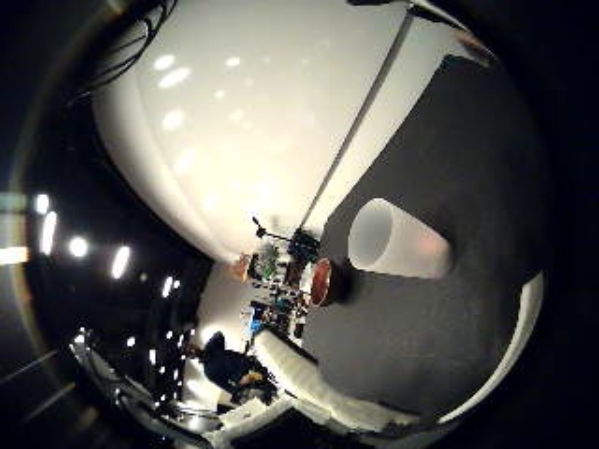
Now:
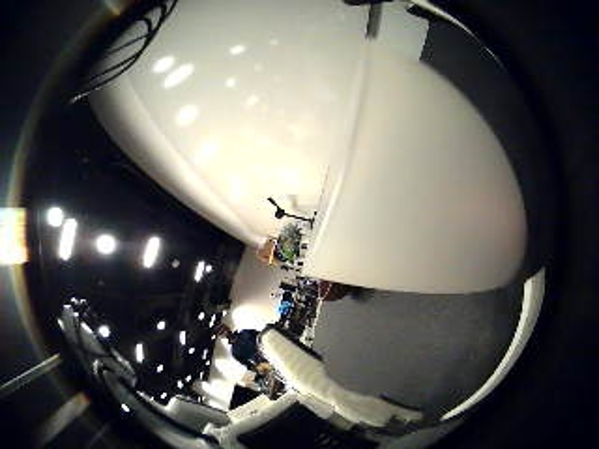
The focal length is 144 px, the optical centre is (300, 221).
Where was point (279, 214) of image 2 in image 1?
[260, 232]
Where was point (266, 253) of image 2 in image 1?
[240, 270]
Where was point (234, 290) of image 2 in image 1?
[202, 309]
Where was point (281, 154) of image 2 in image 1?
[272, 179]
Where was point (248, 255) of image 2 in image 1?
[216, 272]
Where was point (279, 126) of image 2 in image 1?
[276, 156]
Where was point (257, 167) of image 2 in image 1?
[245, 188]
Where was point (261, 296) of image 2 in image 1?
[230, 315]
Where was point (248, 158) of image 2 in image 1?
[238, 178]
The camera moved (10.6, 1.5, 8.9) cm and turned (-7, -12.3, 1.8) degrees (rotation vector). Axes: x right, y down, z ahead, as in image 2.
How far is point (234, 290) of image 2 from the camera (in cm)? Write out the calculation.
Match in image 1: (202, 309)
Lens distortion: too large to triangulate
Depth: about 560.1 cm
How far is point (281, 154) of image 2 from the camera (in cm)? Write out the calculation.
Match in image 1: (272, 179)
Lens distortion: small
Without the rotation = (272, 179) rotated by (7, 12.3, -1.8) degrees = (301, 161)
Parallax in x = 301 - 281 = 20 px
Pixels from centre = 301 - 300 = 1 px
Depth = (focal length * move right - pixels from centre * move ahead) / parallax = (144 * 10.6 - 1 * 8.9) / 20 = (1526.4 - 8.9) / 20 = 1517.5 / 20 = 75.9 cm
